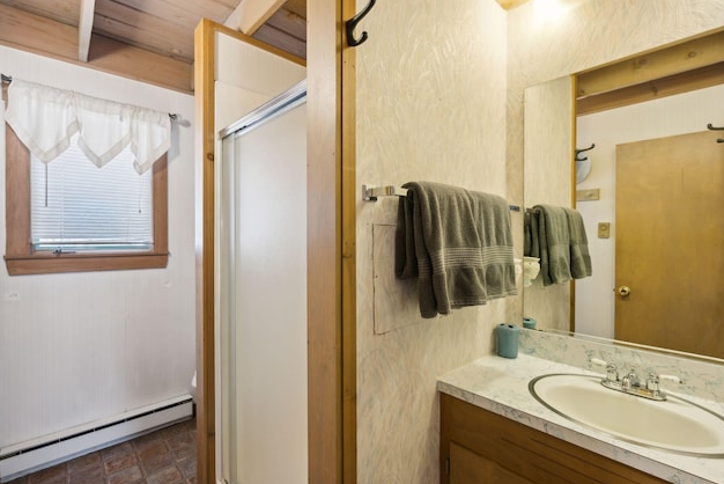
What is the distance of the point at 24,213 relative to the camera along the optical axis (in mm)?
1866

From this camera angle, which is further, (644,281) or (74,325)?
(74,325)

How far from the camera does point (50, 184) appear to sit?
1.94 m

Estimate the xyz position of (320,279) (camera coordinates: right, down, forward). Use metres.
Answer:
(-0.11, 0.10, 0.92)

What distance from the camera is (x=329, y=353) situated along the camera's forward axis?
91 centimetres

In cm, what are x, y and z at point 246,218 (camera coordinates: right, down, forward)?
(-49, -10, 145)

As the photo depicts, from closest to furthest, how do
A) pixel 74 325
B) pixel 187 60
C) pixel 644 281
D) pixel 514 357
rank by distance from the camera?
pixel 644 281, pixel 514 357, pixel 74 325, pixel 187 60

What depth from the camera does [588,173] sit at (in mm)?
1294

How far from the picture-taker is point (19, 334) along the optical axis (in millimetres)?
1872

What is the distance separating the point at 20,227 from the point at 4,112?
1.99 feet

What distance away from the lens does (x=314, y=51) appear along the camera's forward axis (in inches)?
37.5

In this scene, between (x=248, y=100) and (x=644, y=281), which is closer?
(x=644, y=281)

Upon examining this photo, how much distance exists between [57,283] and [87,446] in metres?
0.97

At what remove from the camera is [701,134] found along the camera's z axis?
1.07 metres

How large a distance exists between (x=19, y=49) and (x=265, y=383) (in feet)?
7.35

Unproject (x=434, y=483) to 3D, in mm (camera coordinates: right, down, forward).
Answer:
(254, 848, 1191)

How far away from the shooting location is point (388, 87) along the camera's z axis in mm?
1008

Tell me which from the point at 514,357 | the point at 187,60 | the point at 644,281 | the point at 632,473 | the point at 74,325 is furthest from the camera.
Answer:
the point at 187,60

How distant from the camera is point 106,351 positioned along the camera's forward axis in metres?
2.14

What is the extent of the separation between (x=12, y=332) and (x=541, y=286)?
273cm

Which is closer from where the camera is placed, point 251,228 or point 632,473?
point 632,473

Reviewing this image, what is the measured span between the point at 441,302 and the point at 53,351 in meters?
2.30

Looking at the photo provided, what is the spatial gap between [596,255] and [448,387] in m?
0.75
